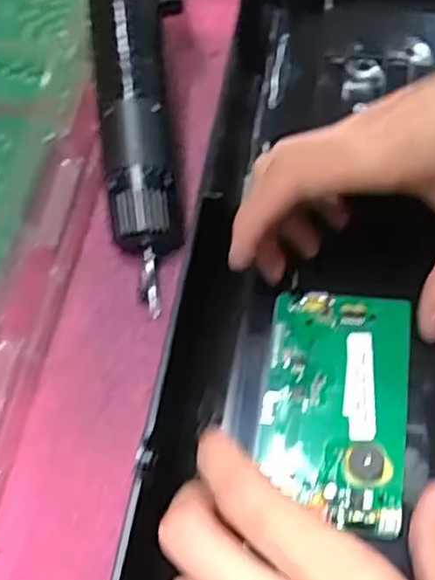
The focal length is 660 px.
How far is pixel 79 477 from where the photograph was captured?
280 millimetres

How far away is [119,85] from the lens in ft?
1.095

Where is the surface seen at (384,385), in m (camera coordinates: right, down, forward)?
(0.071, 0.041, 0.269)

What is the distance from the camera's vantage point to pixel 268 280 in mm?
305

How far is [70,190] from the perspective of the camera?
1.157 feet

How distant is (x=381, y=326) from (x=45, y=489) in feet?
0.518

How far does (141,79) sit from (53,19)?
0.378 ft

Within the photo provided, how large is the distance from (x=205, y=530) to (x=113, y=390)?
0.384ft

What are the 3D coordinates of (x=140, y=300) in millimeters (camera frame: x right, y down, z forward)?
(-33, 7, 324)

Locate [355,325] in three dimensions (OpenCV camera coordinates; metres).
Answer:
(0.062, 0.016, 0.287)

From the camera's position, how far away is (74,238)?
345 millimetres

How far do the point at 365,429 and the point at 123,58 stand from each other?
0.201 metres

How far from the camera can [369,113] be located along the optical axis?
0.279 meters

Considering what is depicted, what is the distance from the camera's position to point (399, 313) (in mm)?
288

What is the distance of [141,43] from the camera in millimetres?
345

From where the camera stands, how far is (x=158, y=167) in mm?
326
